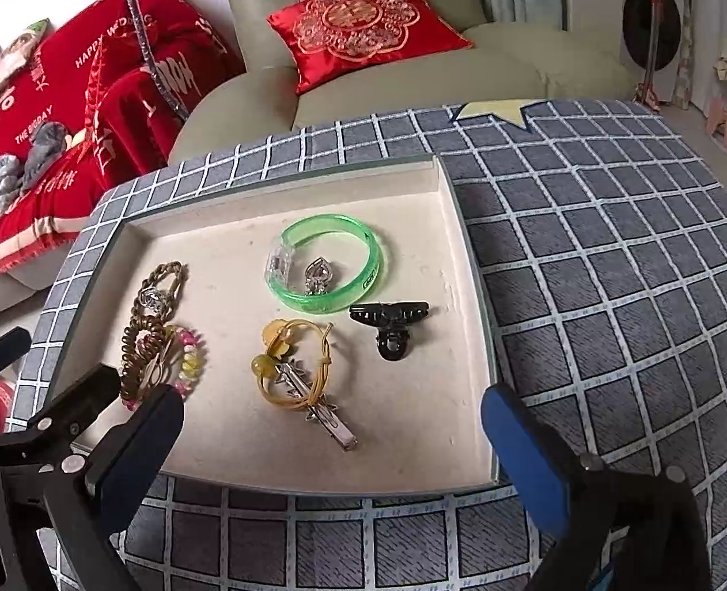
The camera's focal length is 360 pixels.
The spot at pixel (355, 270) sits 229 millimetres from the camera.
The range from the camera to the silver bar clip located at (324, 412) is 173 millimetres.
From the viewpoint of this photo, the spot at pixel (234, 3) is 779 millimetres away.
